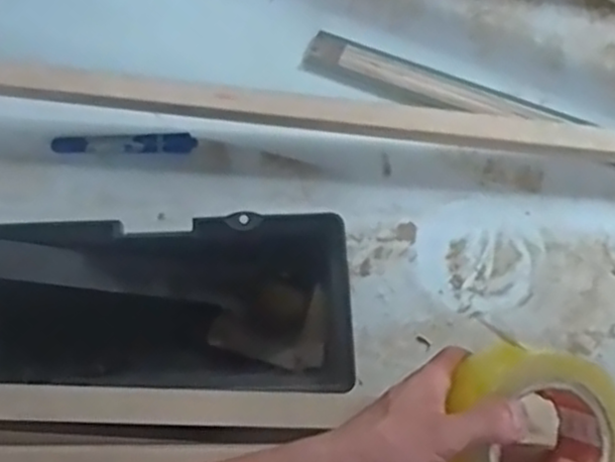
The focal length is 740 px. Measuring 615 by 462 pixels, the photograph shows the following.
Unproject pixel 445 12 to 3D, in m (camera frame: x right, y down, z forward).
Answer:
(0.143, -0.227, 0.775)

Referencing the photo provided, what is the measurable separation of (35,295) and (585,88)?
0.562 m

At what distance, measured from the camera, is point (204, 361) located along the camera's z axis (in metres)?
0.671

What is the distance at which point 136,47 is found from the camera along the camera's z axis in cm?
76.8

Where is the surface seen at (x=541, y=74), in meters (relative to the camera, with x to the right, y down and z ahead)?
(0.238, -0.160, 0.764)

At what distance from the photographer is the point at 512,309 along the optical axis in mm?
694

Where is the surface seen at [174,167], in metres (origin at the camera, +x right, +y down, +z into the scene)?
(-0.128, -0.061, 0.712)

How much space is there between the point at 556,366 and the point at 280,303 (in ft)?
0.831

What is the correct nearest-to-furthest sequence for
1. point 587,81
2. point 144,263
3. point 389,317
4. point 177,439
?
point 177,439 → point 144,263 → point 389,317 → point 587,81

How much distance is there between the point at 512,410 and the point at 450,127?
31.6 cm

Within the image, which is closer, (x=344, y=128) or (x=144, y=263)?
(x=144, y=263)

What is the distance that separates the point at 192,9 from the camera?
76.9 centimetres

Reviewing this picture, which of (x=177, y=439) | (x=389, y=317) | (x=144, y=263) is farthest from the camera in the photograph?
(x=389, y=317)

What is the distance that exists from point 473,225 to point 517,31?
8.58 inches

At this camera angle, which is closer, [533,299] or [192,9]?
[533,299]

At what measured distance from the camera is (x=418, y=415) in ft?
1.506

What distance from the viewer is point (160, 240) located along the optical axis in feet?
1.974

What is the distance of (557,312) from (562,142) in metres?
0.156

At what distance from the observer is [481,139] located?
72.8 cm

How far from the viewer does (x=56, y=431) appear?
526mm

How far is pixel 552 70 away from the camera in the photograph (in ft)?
2.509

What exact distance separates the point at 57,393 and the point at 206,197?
0.818 feet

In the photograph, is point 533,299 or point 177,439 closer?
point 177,439
